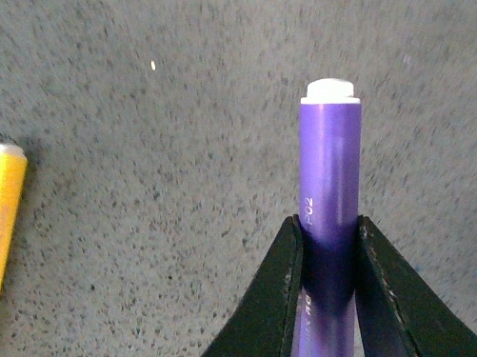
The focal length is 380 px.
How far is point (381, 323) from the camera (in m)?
0.071
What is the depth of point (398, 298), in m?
0.070
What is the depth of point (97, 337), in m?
0.172
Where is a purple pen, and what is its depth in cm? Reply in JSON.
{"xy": [330, 112], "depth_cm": 8.6}
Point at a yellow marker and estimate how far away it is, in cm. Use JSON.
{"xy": [7, 161], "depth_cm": 17.5}
